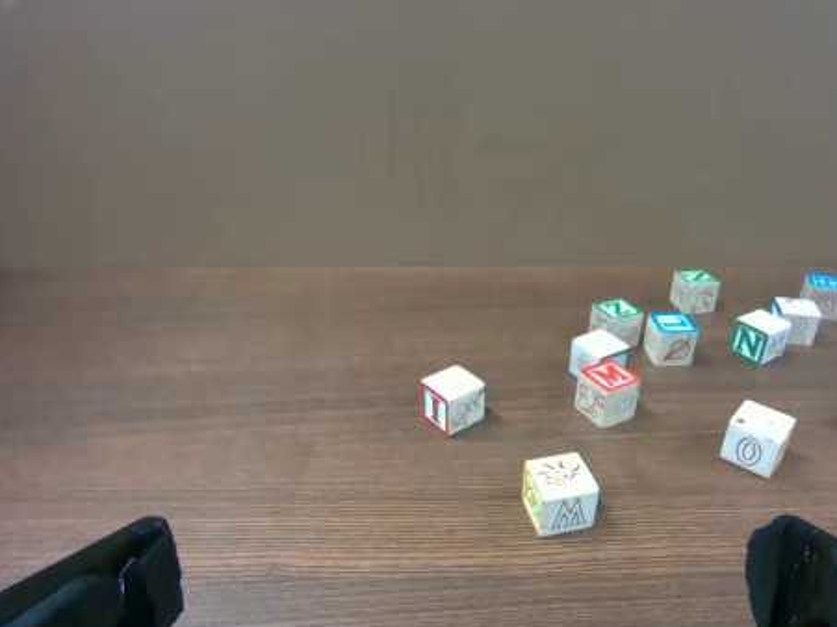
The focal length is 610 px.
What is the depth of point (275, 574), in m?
0.293
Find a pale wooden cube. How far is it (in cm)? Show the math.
Pixel: (561, 492)
Edge pixels: (553, 457), (567, 530)
Apparent size = √((567 − 553)² + (530 − 457)²) = 74 px
Real size ≈ 3.8 cm
Depth = focal length × real size ÷ apparent size = 610 × 3.8 ÷ 74 = 31.3 cm
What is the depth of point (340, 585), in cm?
28.8
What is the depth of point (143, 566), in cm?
8.5
